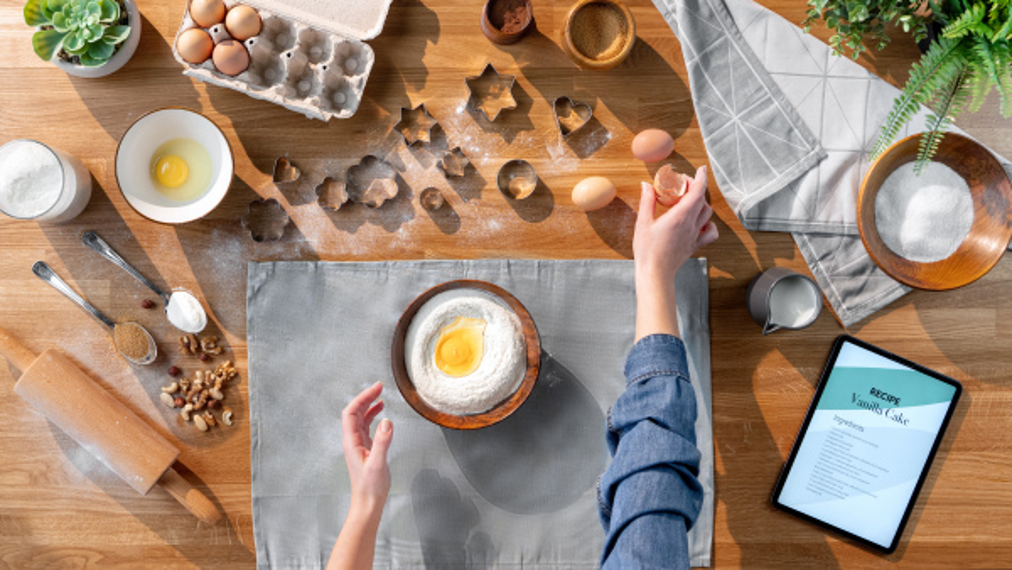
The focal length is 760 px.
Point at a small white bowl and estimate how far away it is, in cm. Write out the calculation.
Pixel: (142, 164)
Edges: (117, 182), (230, 145)
Apparent span = sqrt((230 - 117)**2 + (182 - 145)**2) = 119 px
Actual span ~ 15.0 cm
Depth = focal length * actual span / apparent span = 760 * 15.0 / 119 = 95.8 cm
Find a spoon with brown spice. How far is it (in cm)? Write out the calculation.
Pixel: (120, 331)
Edges: (34, 265), (154, 360)
Apparent span = sqrt((154 - 34)**2 + (360 - 265)**2) = 153 px
Actual span ~ 19.8 cm
Depth = focal length * actual span / apparent span = 760 * 19.8 / 153 = 98.4 cm
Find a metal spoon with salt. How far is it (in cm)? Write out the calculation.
Pixel: (137, 275)
Edges: (83, 233), (203, 326)
Apparent span = sqrt((203 - 83)**2 + (326 - 233)**2) = 152 px
Actual span ~ 19.7 cm
Depth = focal length * actual span / apparent span = 760 * 19.7 / 152 = 98.5 cm
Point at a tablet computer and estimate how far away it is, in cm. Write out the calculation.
Pixel: (866, 444)
Edges: (830, 528), (901, 358)
Apparent span = sqrt((901 - 830)**2 + (528 - 358)**2) = 184 px
Actual span ~ 24.3 cm
Depth = focal length * actual span / apparent span = 760 * 24.3 / 184 = 100.4 cm
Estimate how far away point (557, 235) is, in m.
1.000
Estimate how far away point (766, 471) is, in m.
0.997
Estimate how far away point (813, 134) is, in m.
0.984
